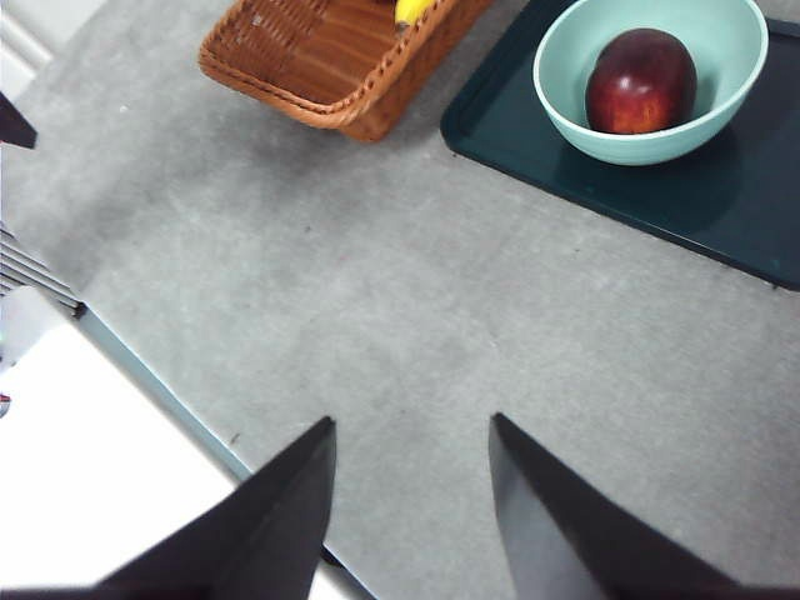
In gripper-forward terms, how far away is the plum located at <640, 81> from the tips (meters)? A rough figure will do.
0.22 meters

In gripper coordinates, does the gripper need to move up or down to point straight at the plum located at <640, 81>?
up

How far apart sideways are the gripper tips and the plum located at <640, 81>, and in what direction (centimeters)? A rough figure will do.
12 centimeters right

